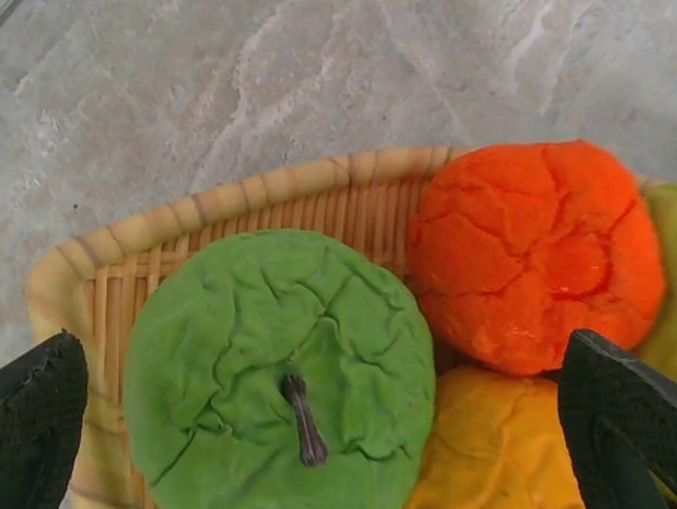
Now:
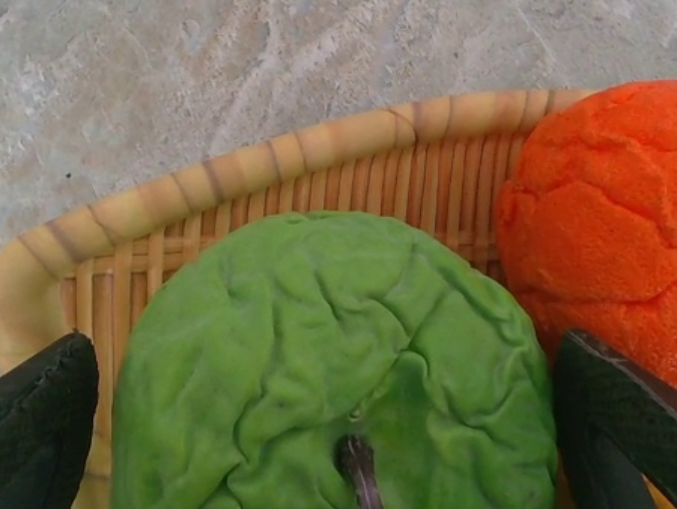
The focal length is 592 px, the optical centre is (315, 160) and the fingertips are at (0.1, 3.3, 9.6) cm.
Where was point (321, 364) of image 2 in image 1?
[267, 326]
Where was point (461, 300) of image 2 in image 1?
[360, 282]
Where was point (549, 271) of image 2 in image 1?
[437, 275]
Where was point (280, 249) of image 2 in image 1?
[236, 255]
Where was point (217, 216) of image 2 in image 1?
[201, 236]
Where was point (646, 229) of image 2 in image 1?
[495, 244]
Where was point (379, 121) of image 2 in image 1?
[323, 167]
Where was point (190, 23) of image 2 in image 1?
[176, 87]
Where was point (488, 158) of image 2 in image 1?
[404, 196]
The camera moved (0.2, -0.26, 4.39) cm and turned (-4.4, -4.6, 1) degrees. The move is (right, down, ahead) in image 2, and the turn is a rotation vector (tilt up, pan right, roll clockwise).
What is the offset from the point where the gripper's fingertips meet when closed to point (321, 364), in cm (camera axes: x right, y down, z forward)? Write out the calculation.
Same point in image 1: (267, 326)
Lens distortion: small
Without the rotation = (267, 326) rotated by (4.4, 4.6, -1) degrees = (318, 278)
Parallax in y = 278 − 364 = -86 px
Pixels from centre = 278 − 160 = 118 px
Depth = (focal length × move down − pixels from centre × move ahead) / parallax = (592 × (-0.26) − 118 × 4.39) / (-86) = (-153.92 − 518.02) / (-86) = -671.94 / (-86) = 7.8 cm
Right of the camera = (x − centre x) × depth / focal length = (321 − 315) × 7.8 / 592 = 0.1 cm
Down from the camera = (y − centre y) × depth / focal length = (364 − 160) × 7.8 / 592 = 2.7 cm
Offset = (right, down, depth) − fingertips = (0.1, 2.7, 7.8) − (0.1, 3.3, 9.6) = (0.0, -0.6, -1.8) cm
Between the fingers? maybe
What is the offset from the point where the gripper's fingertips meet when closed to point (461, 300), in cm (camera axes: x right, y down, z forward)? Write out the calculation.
Same point in image 1: (360, 282)
Lens distortion: small
Without the rotation = (360, 282) rotated by (4.4, 4.6, -1) degrees = (409, 235)
Parallax in y = 235 − 300 = -65 px
Pixels from centre = 235 − 160 = 75 px
Depth = (focal length × move down − pixels from centre × move ahead) / parallax = (592 × (-0.26) − 75 × 4.39) / (-65) = (-153.92 − 329.25) / (-65) = -483.17 / (-65) = 7.4 cm
Right of the camera = (x − centre x) × depth / focal length = (461 − 315) × 7.4 / 592 = 1.8 cm
Down from the camera = (y − centre y) × depth / focal length = (300 − 160) × 7.4 / 592 = 1.8 cm
Offset = (right, down, depth) − fingertips = (1.8, 1.8, 7.4) − (0.1, 3.3, 9.6) = (1.7, -1.5, -2.2) cm
Between the fingers? no
